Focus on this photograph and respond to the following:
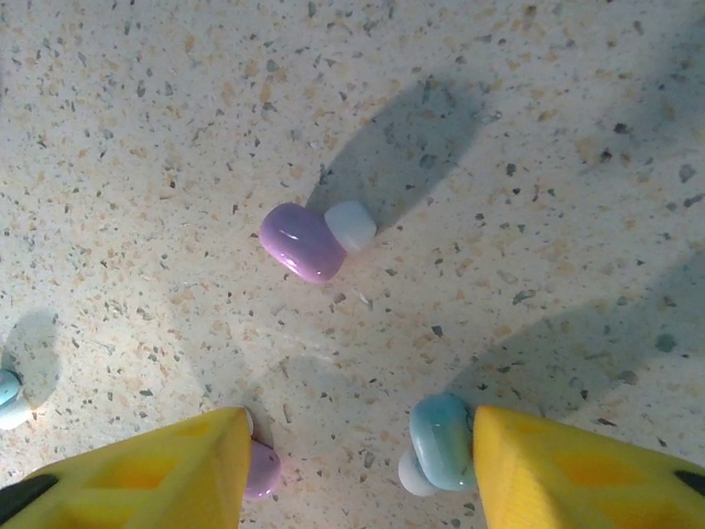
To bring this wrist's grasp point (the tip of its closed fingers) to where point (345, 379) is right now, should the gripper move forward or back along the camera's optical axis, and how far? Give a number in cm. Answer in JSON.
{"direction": "forward", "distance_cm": 2.3}

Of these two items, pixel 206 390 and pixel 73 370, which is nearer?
pixel 206 390

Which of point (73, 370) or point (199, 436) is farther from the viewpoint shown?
point (73, 370)

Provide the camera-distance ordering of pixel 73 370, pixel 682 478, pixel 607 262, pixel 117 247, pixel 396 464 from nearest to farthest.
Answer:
1. pixel 682 478
2. pixel 607 262
3. pixel 396 464
4. pixel 117 247
5. pixel 73 370

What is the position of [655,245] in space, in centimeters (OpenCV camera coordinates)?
(6.0, -0.5, 8.4)

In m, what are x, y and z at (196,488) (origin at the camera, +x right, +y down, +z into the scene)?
(-0.024, 0.033, 0.065)

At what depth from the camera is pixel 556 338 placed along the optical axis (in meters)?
0.094

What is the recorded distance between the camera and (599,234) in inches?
3.44

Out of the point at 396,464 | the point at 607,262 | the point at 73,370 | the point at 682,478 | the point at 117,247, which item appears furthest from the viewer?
the point at 73,370

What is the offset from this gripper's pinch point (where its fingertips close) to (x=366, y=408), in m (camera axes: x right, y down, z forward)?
(0.002, 0.003, 0.022)

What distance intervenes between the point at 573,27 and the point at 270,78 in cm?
6.7

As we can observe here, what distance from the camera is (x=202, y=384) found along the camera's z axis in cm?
13.5

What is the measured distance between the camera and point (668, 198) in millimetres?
82

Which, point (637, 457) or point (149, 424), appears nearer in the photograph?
point (637, 457)

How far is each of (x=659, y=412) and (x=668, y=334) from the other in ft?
0.057

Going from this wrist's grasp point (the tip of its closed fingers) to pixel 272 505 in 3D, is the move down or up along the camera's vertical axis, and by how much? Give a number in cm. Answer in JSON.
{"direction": "down", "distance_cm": 4.0}

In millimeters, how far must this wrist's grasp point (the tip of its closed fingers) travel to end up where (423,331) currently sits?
28

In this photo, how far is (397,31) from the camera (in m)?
0.093

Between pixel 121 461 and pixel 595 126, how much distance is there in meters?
0.105

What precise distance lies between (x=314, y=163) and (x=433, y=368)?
0.058m

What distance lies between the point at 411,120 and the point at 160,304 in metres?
0.094

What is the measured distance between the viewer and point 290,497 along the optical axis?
131 mm

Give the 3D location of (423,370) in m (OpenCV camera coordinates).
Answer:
(0.017, 0.025, 0.107)

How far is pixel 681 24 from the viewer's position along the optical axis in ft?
0.250

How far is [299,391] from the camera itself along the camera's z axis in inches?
4.80

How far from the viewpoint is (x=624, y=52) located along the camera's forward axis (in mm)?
80

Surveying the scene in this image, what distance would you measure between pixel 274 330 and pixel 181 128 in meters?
0.062
